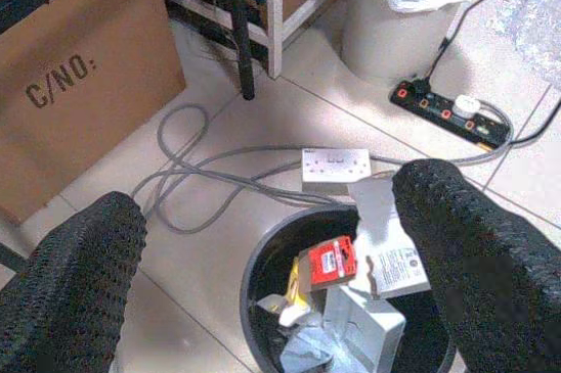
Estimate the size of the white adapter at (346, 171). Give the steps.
True size: about 13.9 cm
Edges: (302, 171), (371, 171)
Size in pixels = 371 - 302 = 69 px
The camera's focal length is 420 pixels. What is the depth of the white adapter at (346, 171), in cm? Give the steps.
Depth = focal length * true size / size in pixels = 420 * 13.9 / 69 = 84.6 cm
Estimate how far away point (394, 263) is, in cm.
48.5
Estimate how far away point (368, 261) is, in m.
0.492
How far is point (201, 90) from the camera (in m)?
1.043
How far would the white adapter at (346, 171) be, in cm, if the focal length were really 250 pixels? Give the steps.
Depth = focal length * true size / size in pixels = 250 * 13.9 / 69 = 50.4 cm
